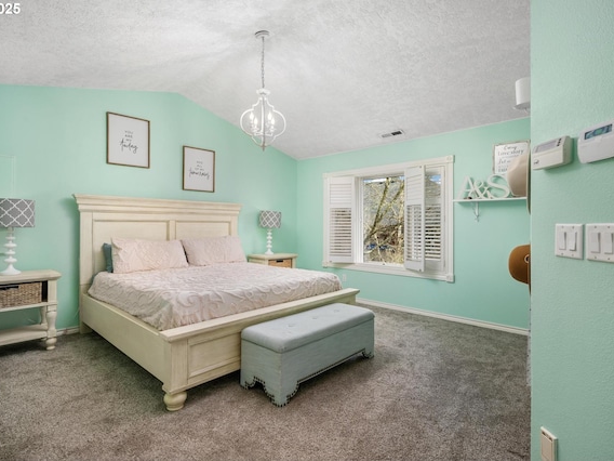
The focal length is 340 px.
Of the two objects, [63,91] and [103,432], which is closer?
[103,432]

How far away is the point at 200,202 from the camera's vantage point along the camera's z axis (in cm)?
448

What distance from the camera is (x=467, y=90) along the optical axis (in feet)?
10.6

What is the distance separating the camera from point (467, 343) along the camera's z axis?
3.24 meters

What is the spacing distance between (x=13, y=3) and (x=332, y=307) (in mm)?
3076

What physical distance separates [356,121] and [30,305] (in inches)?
150

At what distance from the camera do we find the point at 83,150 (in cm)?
371

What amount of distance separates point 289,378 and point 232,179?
3420 mm

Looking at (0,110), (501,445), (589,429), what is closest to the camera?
(589,429)

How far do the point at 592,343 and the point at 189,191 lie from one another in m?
4.35

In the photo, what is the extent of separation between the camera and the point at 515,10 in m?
2.26

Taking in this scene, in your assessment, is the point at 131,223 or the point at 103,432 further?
the point at 131,223

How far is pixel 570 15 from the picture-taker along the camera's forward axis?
1173 millimetres

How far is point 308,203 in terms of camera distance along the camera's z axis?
5.62m

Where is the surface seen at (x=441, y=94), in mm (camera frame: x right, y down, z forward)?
(1355, -1363, 3385)

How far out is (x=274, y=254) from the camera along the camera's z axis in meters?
5.03

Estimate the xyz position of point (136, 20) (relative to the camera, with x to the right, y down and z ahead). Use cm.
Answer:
(-128, -158, 260)

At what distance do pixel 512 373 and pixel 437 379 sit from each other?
0.62 meters

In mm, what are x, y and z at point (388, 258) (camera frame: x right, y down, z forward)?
(1205, 406, 4978)

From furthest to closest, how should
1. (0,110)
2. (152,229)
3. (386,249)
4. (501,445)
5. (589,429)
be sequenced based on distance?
(386,249)
(152,229)
(0,110)
(501,445)
(589,429)

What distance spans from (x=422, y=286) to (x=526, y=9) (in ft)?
9.83

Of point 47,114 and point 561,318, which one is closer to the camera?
point 561,318

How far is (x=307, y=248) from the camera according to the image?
18.4 ft
